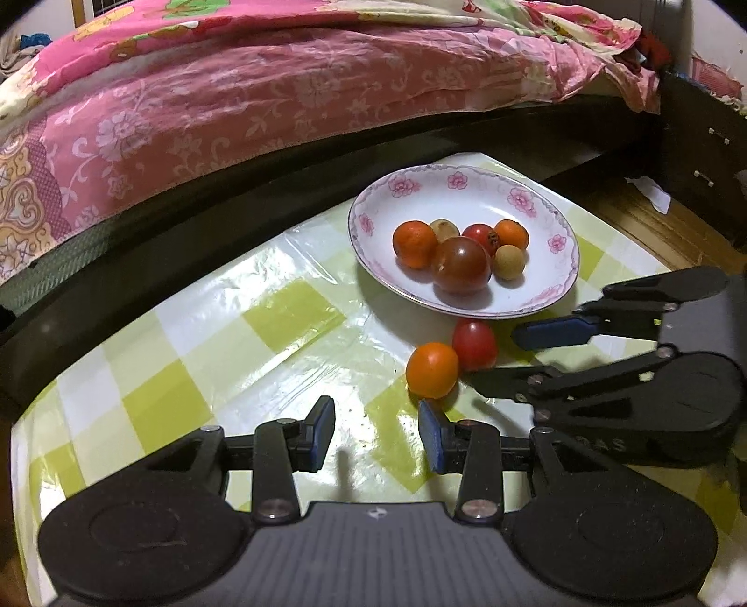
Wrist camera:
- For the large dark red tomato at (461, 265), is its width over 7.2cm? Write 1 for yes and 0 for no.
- 0
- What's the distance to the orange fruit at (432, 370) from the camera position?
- 18.8cm
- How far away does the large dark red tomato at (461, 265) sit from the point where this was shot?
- 21.6cm
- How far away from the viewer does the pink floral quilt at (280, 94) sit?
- 22.8cm
